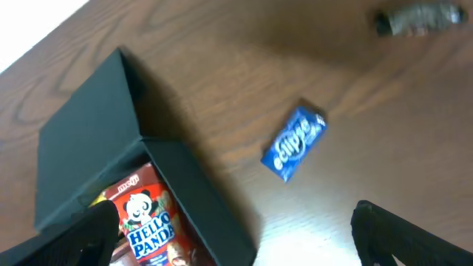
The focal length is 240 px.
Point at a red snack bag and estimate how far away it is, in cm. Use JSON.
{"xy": [161, 246], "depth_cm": 22.6}
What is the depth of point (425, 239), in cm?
6.6
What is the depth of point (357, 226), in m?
0.095
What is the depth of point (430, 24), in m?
0.233
